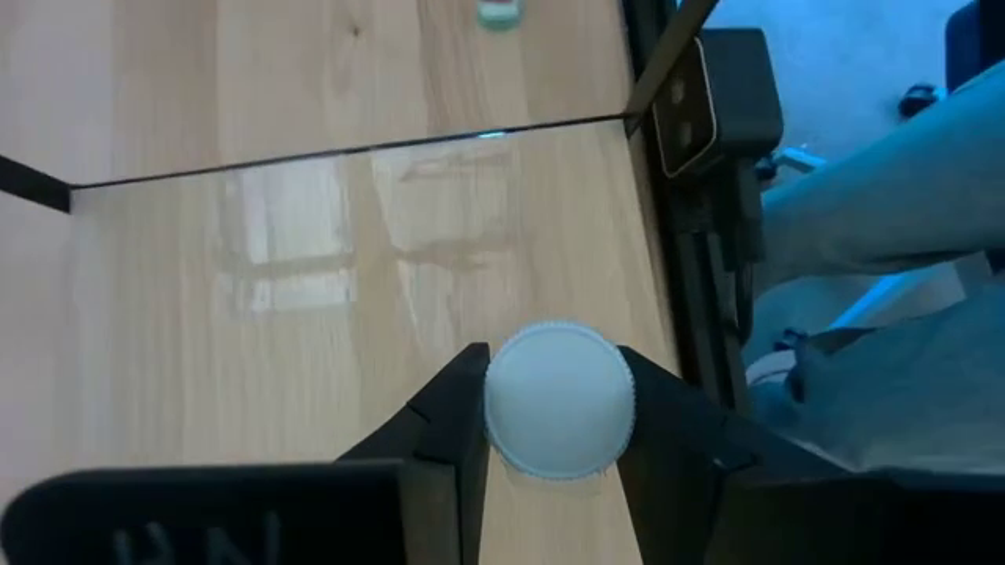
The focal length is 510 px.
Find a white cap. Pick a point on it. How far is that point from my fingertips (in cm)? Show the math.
Where the fingertips would meet: at (554, 376), depth ≈ 11.0 cm
White cap: at (559, 383), depth ≈ 8.8 cm
Ahead = object depth − fingertip depth = 8.8 − 11.0 = -2.2 cm
Right of the fingertips ≈ -0.1 cm
Down from the fingertips ≈ -0.2 cm
Straight-line distance = √(ahead² + right² + down²) = √((-2.2)² + (-0.1)² + (-0.2)²) = 2.2 cm
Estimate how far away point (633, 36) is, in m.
0.250
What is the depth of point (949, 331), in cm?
46.5
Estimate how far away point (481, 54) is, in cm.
24.4
